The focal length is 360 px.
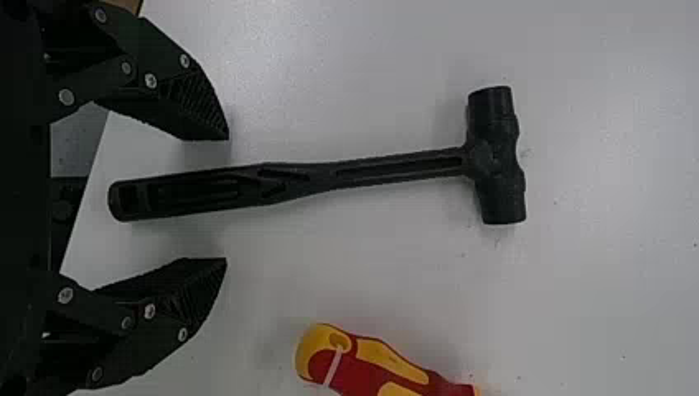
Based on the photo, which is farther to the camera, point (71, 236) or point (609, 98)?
point (609, 98)

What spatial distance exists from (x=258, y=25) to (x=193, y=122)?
6.6 centimetres

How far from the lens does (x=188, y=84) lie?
0.146m

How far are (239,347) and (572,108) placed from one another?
22.2 centimetres

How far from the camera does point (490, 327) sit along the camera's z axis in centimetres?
19.5

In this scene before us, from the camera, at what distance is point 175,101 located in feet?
0.463

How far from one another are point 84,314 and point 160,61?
8.8 cm

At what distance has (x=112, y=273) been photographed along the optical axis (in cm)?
17.9

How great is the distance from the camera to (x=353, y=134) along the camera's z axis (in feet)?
0.618

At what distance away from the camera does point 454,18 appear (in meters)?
0.192

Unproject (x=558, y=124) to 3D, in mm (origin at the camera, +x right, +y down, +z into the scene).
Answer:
(116, -40, 198)

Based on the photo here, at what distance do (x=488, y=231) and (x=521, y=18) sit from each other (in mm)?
119

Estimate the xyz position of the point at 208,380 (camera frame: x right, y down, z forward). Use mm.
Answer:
(-73, 95, 183)

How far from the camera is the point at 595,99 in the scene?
199 mm

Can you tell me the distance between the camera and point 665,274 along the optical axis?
20.4 cm
